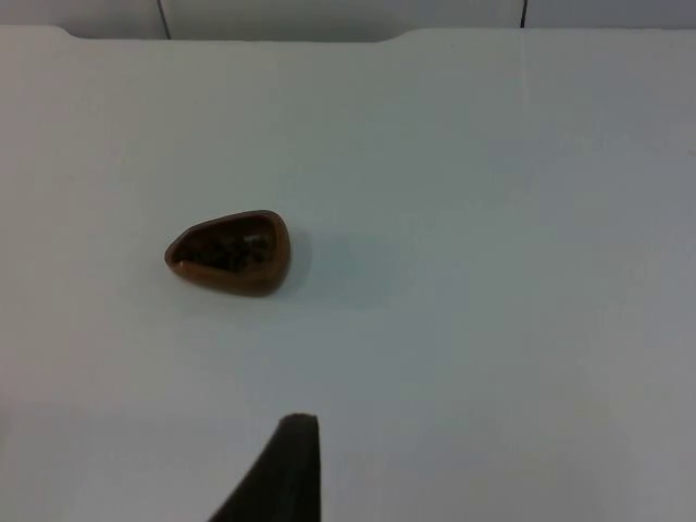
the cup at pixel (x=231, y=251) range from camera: 51.6 cm
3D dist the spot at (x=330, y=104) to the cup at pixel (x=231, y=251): 21.4 cm
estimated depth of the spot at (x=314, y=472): 10.2 cm
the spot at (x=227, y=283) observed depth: 48.1 cm
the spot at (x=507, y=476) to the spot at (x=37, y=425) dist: 29.9 cm
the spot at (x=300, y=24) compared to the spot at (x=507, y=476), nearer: The spot at (x=507, y=476)
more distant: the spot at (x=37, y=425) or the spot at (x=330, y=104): The spot at (x=330, y=104)
